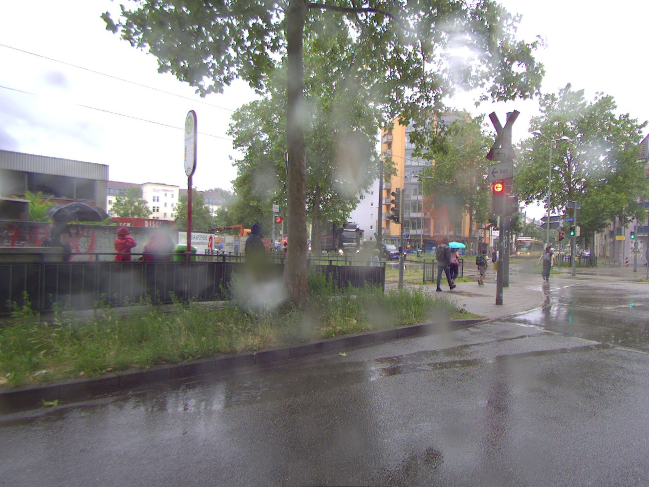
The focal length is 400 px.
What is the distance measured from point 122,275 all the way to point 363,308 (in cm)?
424

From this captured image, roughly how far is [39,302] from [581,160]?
154 feet

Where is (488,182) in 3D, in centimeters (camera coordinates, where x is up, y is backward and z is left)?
(158, -1058, -443)

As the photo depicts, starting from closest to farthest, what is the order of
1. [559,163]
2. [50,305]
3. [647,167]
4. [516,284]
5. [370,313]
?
1. [50,305]
2. [370,313]
3. [516,284]
4. [559,163]
5. [647,167]

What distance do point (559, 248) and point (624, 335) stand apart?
28.9ft

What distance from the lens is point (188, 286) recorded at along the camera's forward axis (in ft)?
24.7

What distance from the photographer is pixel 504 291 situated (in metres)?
12.6

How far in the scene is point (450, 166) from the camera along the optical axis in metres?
47.8

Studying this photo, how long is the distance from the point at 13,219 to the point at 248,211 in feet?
138

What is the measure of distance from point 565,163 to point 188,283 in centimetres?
4069

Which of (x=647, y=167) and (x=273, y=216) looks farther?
(x=647, y=167)

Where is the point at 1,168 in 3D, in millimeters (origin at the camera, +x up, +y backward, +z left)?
(3524, -20548, 15818)

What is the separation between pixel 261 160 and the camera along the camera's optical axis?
27365mm

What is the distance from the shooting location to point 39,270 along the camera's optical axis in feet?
20.1

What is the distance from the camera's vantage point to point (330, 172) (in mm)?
27862

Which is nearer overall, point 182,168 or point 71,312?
point 71,312

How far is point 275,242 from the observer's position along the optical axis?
6.97 m

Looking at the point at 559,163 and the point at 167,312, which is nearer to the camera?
the point at 167,312

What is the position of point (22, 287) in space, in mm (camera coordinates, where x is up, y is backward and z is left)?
(-613, -5989, 4329)

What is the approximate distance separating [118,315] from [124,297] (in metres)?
0.87

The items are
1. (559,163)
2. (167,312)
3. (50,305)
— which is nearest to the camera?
(50,305)

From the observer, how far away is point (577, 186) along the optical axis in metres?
37.9

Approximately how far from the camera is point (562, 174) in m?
34.9
